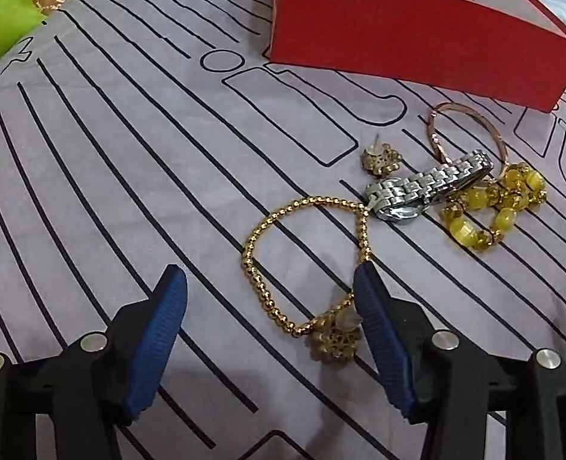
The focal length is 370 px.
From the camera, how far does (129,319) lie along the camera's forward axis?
0.089 m

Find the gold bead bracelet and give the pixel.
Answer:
[303, 264]

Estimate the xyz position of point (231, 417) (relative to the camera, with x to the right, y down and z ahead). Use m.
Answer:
(-0.016, 0.062, 0.108)

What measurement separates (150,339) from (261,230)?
0.069 m

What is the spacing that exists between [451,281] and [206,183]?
11.3 cm

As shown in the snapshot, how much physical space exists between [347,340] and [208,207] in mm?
75

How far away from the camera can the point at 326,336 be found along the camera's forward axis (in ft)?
0.416

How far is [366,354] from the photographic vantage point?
0.125m

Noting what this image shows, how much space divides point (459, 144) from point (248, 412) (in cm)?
17.4

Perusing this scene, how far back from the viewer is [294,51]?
0.644 feet

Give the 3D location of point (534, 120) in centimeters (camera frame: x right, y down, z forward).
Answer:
(18.9, -7.2, 21.9)

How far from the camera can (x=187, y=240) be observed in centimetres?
13.9

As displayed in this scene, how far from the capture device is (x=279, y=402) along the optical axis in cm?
11.3

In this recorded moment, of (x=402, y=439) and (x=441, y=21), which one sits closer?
(x=402, y=439)

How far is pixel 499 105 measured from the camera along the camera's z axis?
22.0 centimetres

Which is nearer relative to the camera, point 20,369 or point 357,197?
point 20,369

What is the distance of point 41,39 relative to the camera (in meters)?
0.188

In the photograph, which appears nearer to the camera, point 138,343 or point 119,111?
point 138,343
